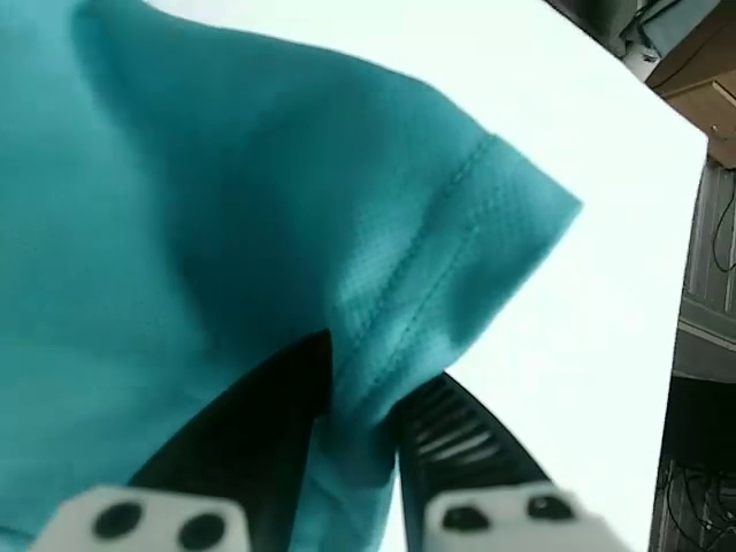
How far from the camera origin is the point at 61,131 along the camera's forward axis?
0.151 metres

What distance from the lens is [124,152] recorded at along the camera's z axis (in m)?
0.158

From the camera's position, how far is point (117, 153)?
0.157m

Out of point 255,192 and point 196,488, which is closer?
point 196,488

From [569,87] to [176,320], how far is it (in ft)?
0.773

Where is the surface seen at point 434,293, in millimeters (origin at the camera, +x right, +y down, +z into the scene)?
(16, 6, 114)

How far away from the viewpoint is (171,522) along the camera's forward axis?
0.073 metres

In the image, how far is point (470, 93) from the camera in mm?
251

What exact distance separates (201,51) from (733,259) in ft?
5.106

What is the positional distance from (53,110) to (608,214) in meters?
0.261

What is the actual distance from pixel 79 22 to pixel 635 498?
1.072 ft

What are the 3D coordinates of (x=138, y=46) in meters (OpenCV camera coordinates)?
(-0.066, -0.066, 0.156)

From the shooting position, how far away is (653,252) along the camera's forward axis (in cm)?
29.8

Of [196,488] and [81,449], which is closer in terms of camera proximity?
[196,488]

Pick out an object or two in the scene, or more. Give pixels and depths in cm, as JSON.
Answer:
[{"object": "teal shirt", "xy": [207, 196], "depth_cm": 16.1}]

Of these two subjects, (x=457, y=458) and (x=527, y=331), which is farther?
(x=527, y=331)

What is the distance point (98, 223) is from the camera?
15.4 centimetres

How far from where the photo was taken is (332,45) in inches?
8.57
